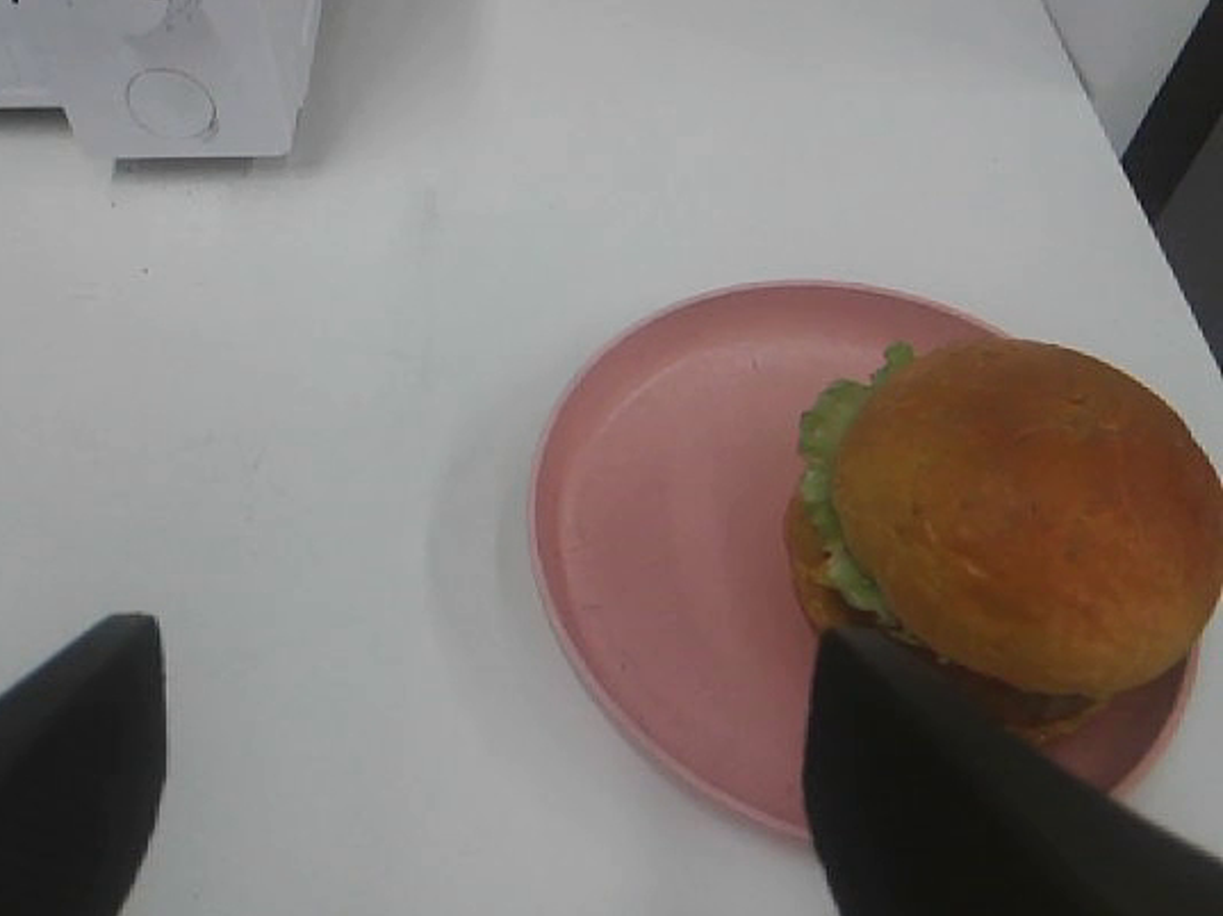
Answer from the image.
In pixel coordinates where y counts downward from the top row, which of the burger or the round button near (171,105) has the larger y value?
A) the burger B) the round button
A

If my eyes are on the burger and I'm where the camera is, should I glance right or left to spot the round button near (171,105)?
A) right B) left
B

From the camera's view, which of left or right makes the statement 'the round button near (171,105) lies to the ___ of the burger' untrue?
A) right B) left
A

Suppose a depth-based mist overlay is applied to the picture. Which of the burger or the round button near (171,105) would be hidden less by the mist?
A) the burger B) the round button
A

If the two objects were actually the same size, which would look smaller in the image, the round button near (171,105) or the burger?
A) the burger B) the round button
B

